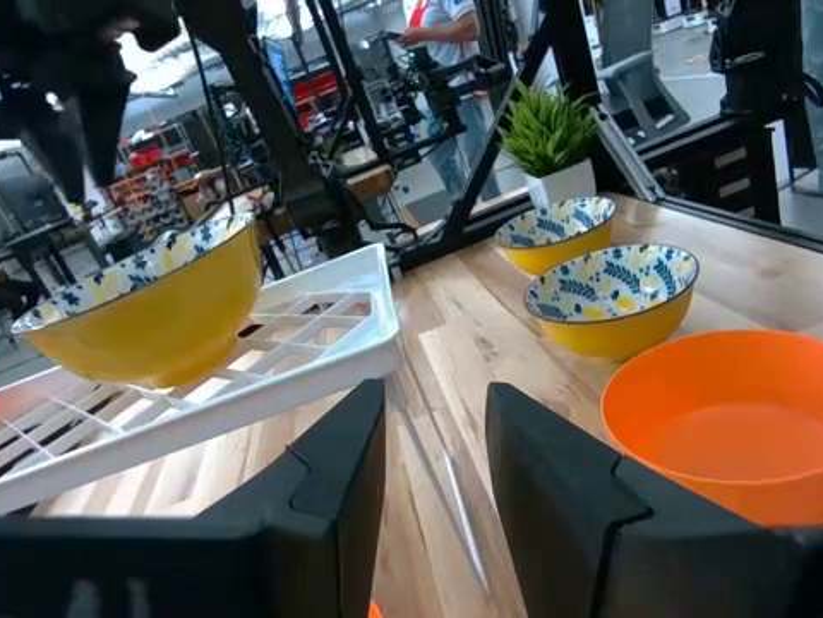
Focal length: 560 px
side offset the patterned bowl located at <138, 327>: Left 12.0 cm.
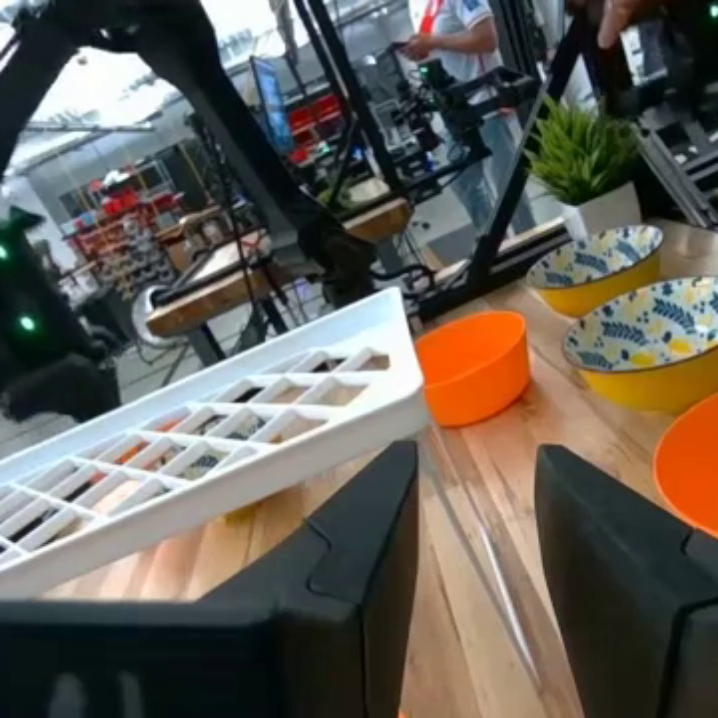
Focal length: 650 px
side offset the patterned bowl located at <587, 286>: Right 11.8 cm.
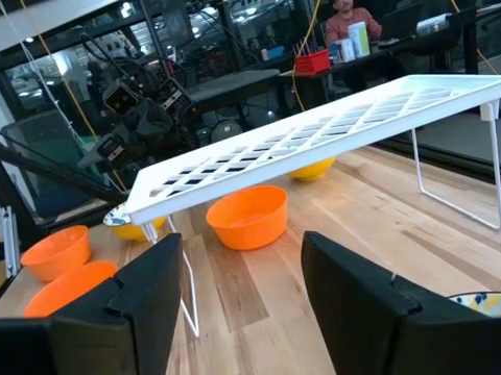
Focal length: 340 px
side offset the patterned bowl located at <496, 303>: Right 16.9 cm.
